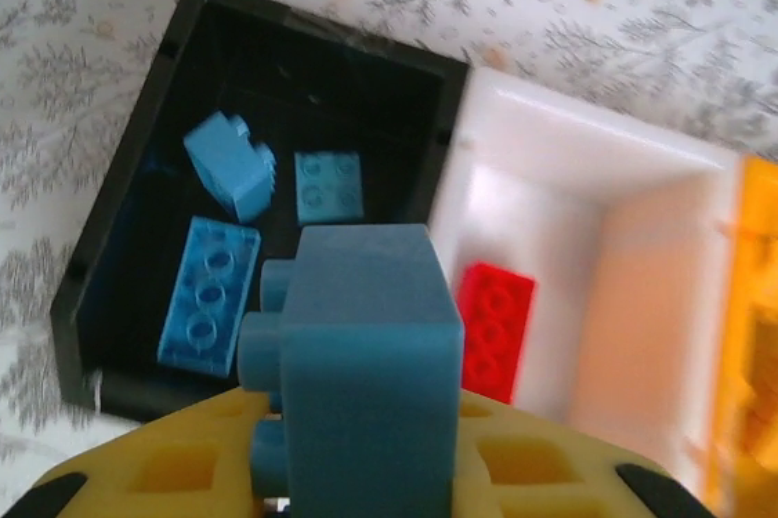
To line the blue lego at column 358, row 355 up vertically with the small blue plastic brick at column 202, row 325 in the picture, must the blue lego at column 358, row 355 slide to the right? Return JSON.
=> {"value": "no"}
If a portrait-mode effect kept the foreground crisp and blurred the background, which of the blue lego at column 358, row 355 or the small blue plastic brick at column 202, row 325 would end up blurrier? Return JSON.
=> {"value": "the small blue plastic brick"}
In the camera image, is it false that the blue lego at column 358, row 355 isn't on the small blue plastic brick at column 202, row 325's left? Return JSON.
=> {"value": "no"}
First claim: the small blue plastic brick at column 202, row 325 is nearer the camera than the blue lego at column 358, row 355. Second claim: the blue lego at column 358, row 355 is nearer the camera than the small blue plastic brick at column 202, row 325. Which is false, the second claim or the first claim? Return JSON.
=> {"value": "the first claim"}
